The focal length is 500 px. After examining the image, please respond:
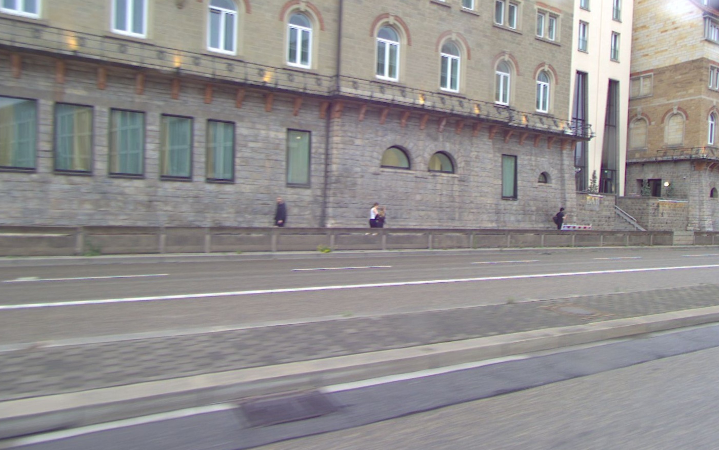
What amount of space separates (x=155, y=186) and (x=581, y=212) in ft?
80.9

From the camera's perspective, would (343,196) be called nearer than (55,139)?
No

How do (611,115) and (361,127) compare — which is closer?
(361,127)

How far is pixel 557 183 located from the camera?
28.9 m

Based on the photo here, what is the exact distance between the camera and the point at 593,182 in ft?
107

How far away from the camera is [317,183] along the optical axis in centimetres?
2165

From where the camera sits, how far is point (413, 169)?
23362 millimetres

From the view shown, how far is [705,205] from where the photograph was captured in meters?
36.3

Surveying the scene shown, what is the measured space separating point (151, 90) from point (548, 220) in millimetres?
21435

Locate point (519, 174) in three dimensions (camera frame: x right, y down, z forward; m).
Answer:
(8.78, -2.68, 27.39)

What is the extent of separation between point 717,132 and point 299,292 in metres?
41.5

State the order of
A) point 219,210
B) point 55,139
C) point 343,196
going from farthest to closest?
point 343,196
point 219,210
point 55,139

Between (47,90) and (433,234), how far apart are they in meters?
14.3

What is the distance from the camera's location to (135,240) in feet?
48.8

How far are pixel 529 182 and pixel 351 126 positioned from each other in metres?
11.6

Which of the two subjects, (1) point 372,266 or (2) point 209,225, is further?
(2) point 209,225

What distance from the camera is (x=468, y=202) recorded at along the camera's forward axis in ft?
81.7

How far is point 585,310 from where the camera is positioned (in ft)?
23.2

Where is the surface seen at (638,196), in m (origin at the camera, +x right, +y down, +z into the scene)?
(19.62, -1.91, 34.74)

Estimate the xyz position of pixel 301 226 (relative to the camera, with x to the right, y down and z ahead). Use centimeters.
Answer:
(-196, 3, 1731)

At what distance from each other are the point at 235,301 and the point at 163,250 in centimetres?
812

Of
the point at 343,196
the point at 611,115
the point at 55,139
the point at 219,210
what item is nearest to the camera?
the point at 55,139

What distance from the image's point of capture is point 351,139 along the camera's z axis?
854 inches
